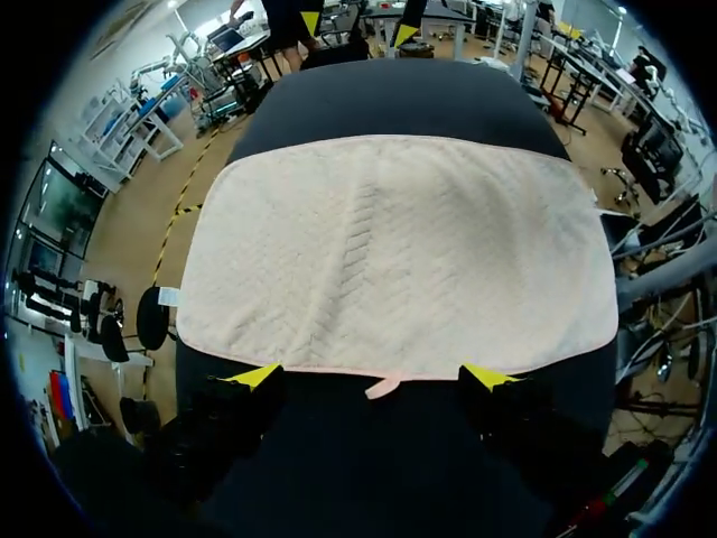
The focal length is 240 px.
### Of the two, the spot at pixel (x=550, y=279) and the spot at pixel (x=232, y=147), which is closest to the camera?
the spot at pixel (x=550, y=279)

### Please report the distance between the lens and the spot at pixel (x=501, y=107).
33.7 centimeters

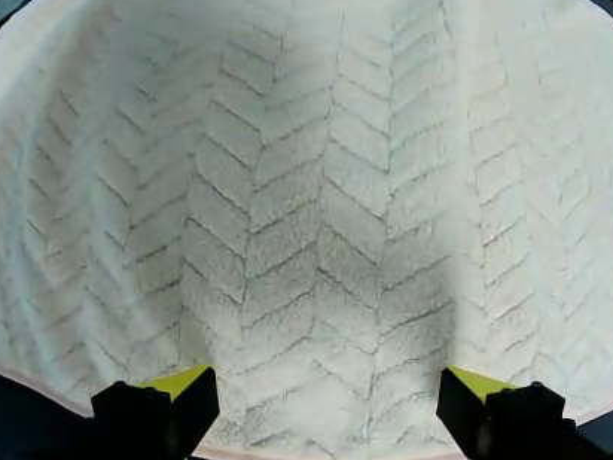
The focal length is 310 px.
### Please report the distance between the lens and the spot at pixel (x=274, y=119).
12.8 centimeters

